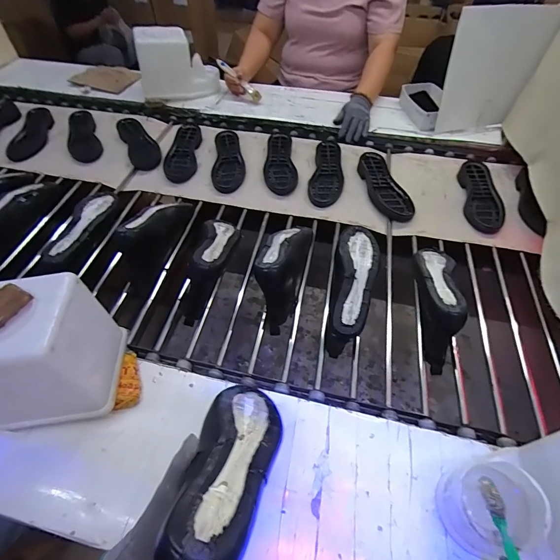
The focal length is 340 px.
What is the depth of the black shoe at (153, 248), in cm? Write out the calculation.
Edge pixels: (184, 202), (135, 289)
True size parallel to the image plane ≈ 21.5 cm
Apparent size = √((184 − 135)² + (289 − 202)²) = 100 px
Distance from the camera = focal length × true size / apparent size = 340 × 21.5 / 100 = 73.1 cm
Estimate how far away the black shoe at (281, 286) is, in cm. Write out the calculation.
Edge pixels: (300, 227), (271, 335)
True size parallel to the image plane ≈ 22.1 cm
Apparent size = √((300 − 271)² + (335 − 227)²) = 112 px
Distance from the camera = focal length × true size / apparent size = 340 × 22.1 / 112 = 67.1 cm
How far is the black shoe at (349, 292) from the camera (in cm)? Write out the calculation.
Edge pixels: (352, 226), (336, 358)
True size parallel to the image plane ≈ 25.9 cm
Apparent size = √((352 − 336)² + (358 − 226)²) = 133 px
Distance from the camera = focal length × true size / apparent size = 340 × 25.9 / 133 = 66.2 cm
